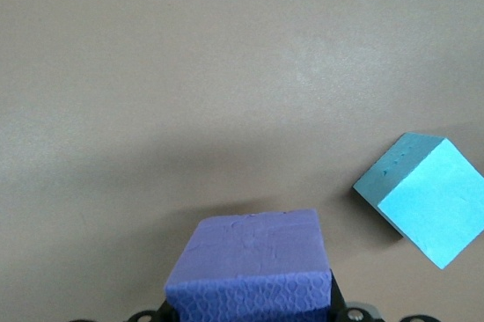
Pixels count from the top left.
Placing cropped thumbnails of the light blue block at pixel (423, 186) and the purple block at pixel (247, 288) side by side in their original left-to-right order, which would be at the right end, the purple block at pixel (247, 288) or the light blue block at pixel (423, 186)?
the light blue block
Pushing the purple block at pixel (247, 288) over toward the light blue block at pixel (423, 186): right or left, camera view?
right
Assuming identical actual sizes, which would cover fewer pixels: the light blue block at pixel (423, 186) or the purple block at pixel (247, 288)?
the light blue block
